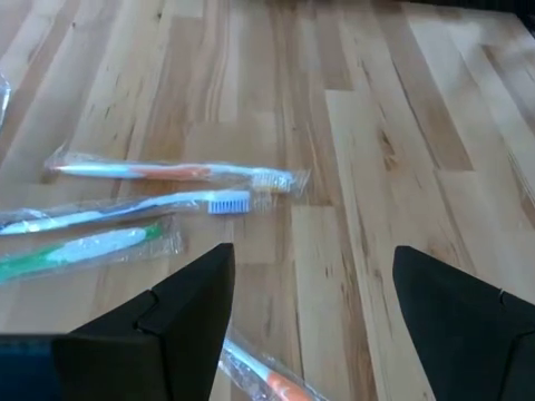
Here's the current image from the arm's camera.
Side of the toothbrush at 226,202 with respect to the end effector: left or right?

left

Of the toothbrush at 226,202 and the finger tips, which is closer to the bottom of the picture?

the finger tips

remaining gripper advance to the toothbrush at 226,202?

around 15.9 cm

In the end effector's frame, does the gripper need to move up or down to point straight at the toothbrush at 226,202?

down

